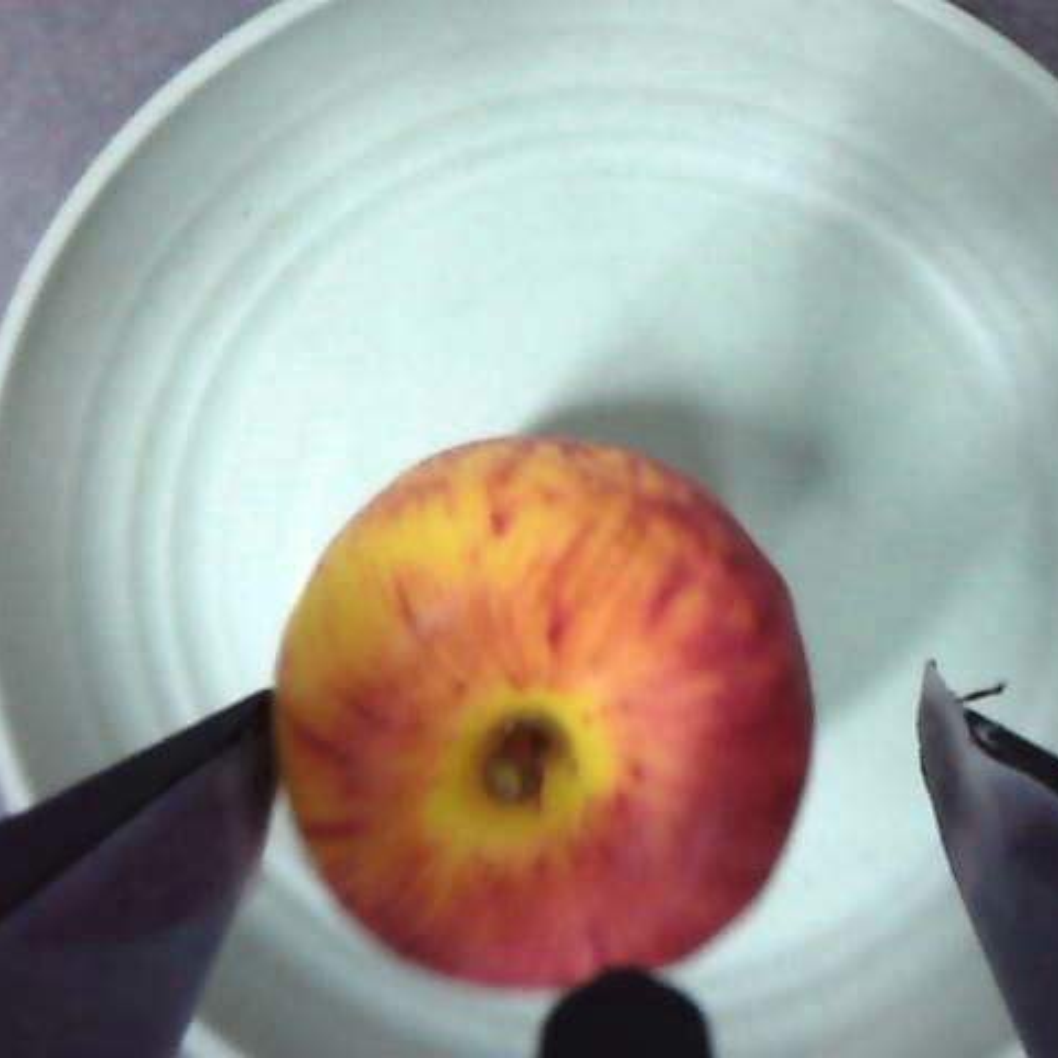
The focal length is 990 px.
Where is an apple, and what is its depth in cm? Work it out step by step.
Location: (545, 704)
Edges: (544, 439), (544, 984)
Size in the image = 984 - 439 = 545 px
Real size ≈ 6.0 cm
Distance from the camera = focal length · real size / size in the image = 990 · 6.0 / 545 = 10.9 cm
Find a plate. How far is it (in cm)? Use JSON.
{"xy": [821, 254], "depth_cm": 16.6}
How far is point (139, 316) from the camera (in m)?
0.17
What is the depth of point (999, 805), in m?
0.11
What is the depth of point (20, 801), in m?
0.16
